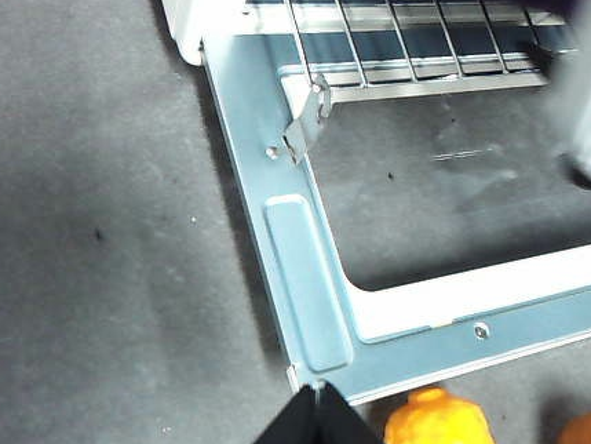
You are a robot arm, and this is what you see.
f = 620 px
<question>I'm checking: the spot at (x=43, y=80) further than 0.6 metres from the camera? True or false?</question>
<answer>False.</answer>
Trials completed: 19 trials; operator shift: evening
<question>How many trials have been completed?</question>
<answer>19 trials</answer>
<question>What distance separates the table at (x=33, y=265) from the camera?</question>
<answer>0.260 metres.</answer>
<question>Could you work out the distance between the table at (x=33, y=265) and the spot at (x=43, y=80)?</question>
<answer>0.088 metres.</answer>
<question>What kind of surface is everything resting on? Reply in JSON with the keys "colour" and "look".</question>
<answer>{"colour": "dark grey", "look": "flat with small specks and smudges"}</answer>
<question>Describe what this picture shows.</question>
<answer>A pale blue metal panel with a large glass window, which looks like an open toaster oven door, lies over a dark grey surface next to a wire rack, with orange objects at the bottom edge.</answer>
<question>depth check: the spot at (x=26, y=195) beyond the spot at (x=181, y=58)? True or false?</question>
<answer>False.</answer>
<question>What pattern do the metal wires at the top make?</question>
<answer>Parallel bars, like a rack</answer>
